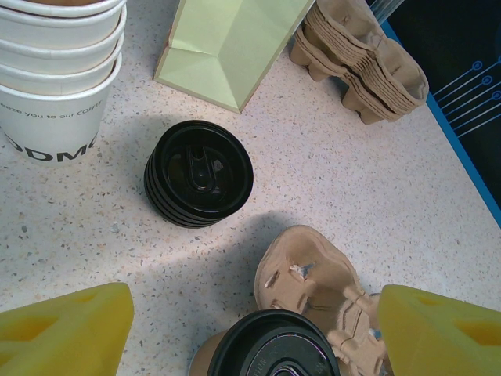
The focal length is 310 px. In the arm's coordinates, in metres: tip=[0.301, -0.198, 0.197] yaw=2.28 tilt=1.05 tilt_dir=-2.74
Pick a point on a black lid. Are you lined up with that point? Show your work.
Black lid: pixel (274, 342)
Where the gripper would land if lowered vertically: (143, 330)
Error right in the image: about 0.057 m
Error up in the image: about -0.009 m
Image right, in the arm's axes = (cos(yaw), sin(yaw)) = (cos(2.28), sin(2.28)) = (-0.651, 0.759)
Image up, in the arm's axes = (-sin(yaw), cos(yaw)) = (-0.759, -0.651)
Move = error right * image right + error up * image up = 0.057 * (-0.651, 0.759) + (-0.009) * (-0.759, -0.651) = (-0.030, 0.049) m
New position = tip + move = (0.301, -0.198) + (-0.030, 0.049) = (0.271, -0.149) m
Length of the move = sqrt((-0.030)^2 + 0.049^2) = 0.057 m
Lined up (within 0.02 m)? 0.057 >= 0.02, so no
